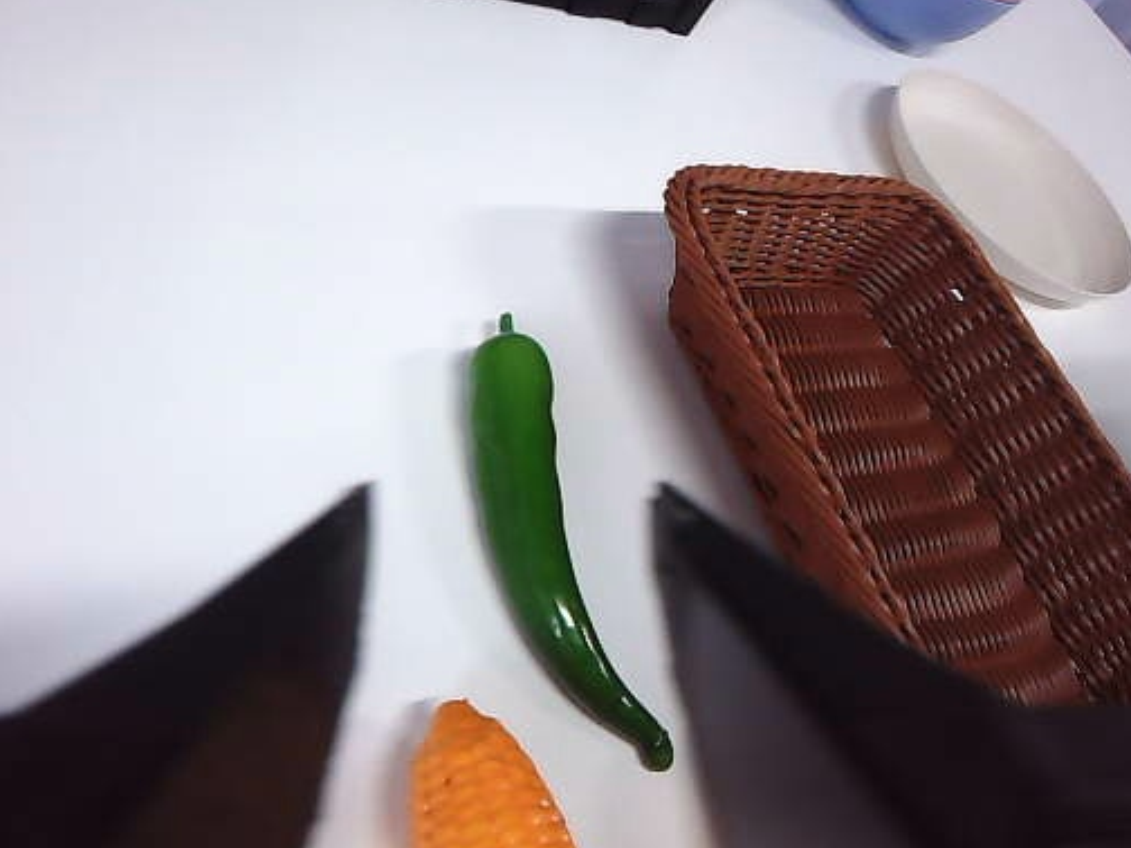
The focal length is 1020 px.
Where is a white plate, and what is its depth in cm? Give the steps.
Position in the image: (1010, 191)
Edges: (904, 79), (1112, 293)
Apparent size = √((1112 − 904)² + (293 − 79)²) = 298 px
Real size ≈ 19.7 cm
Depth = focal length × real size / apparent size = 1020 × 19.7 / 298 = 67.4 cm
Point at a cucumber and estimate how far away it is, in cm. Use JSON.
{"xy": [541, 537], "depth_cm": 34.9}
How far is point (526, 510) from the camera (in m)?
0.353
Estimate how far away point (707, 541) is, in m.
0.111
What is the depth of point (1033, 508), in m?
0.445
